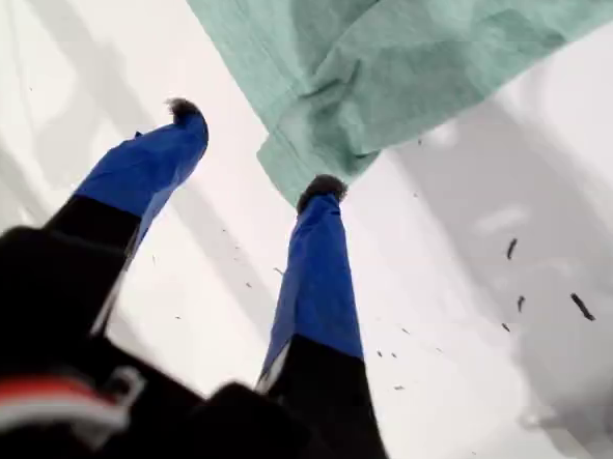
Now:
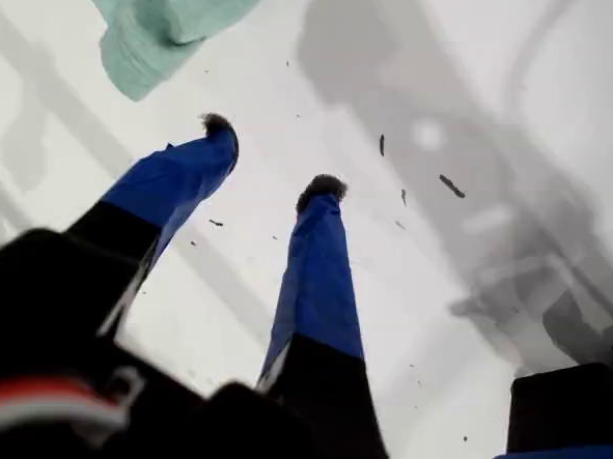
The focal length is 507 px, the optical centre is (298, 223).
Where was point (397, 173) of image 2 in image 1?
[520, 279]
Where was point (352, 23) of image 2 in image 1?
[516, 122]
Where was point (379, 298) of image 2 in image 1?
[456, 386]
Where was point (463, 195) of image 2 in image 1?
[592, 318]
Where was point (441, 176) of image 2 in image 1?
[573, 295]
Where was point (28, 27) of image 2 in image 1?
[97, 24]
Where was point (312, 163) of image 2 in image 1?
[418, 244]
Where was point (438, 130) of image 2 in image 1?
[586, 251]
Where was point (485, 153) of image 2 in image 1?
out of view
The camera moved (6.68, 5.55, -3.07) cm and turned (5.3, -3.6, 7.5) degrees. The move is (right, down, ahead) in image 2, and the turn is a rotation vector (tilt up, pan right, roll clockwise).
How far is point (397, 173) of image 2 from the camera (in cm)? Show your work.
Same point in image 1: (520, 279)
Lens distortion: small
With the camera's turn undone = (520, 279) rotated by (-5.3, 3.6, -7.5) degrees = (571, 296)
Disparity in x = 571 - 397 = 174 px
Pixels from centre = 571 - 298 = 273 px
Depth = (focal length * move right - pixels from centre * move ahead) / disparity = (507 * 6.68 - 273 * (-3.07)) / 174 = (3386.76 - (-838.11)) / 174 = 4224.87 / 174 = 24.3 cm
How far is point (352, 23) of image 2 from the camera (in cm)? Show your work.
Same point in image 1: (516, 122)
Lens distortion: small
With the camera's turn undone = (516, 122) rotated by (-5.3, 3.6, -7.5) degrees = (538, 138)
Disparity in x = 538 - 352 = 186 px
Pixels from centre = 538 - 298 = 240 px
Depth = (focal length * move right - pixels from centre * move ahead) / disparity = (507 * 6.68 - 240 * (-3.07)) / 186 = (3386.76 - (-736.8)) / 186 = 4123.56 / 186 = 22.2 cm
